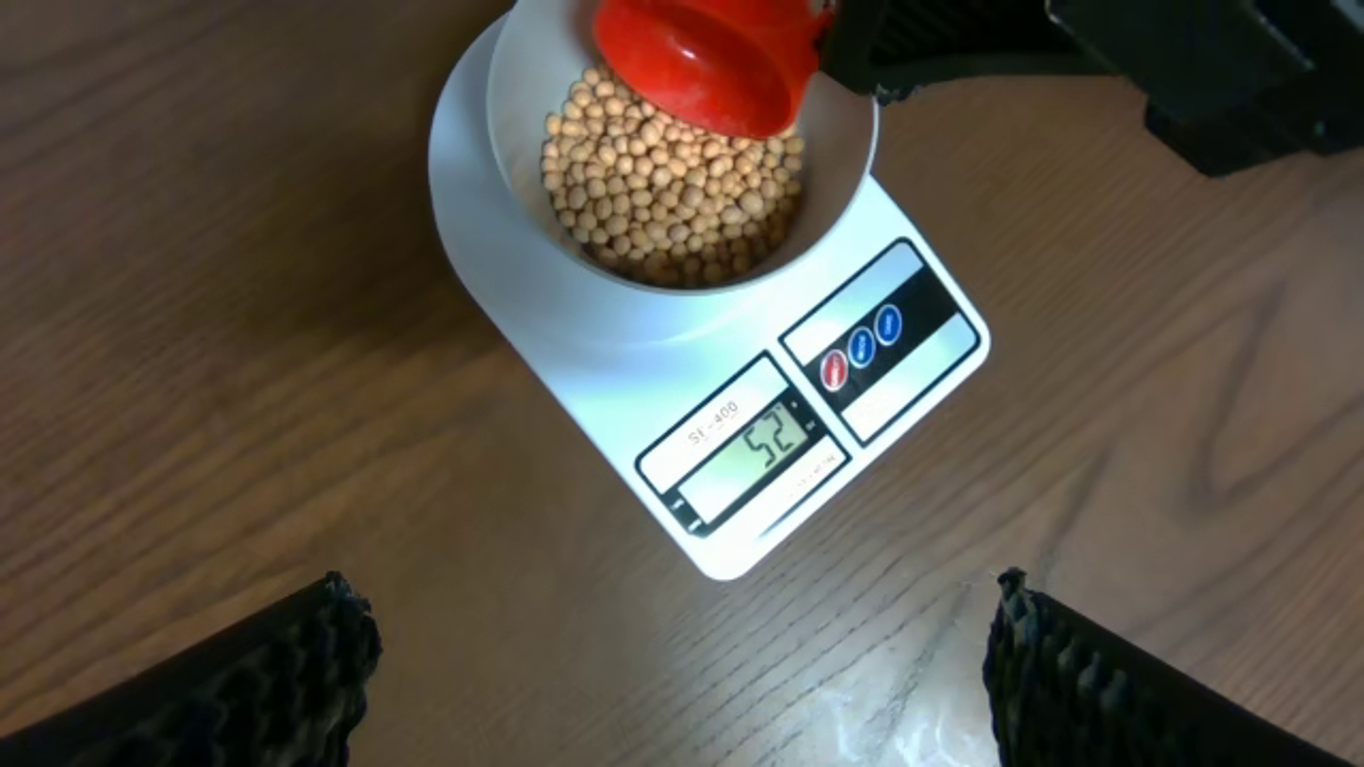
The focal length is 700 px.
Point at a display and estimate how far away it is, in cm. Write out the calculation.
Location: (770, 439)
Edge pixels: (693, 506), (794, 418)
Size in pixels = √((794 − 693)² + (506 − 418)²) = 134 px
Real size ≈ 5.2 cm
Depth = focal length × real size / size in pixels = 700 × 5.2 / 134 = 27.2 cm
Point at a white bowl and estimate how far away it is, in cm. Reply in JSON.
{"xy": [546, 50], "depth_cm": 22.8}
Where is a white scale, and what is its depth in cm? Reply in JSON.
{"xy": [740, 390], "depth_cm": 26.5}
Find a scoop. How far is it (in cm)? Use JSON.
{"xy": [717, 56], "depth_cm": 20.2}
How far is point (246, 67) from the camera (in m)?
0.285
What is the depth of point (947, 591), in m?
0.284
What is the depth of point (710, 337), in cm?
26.2
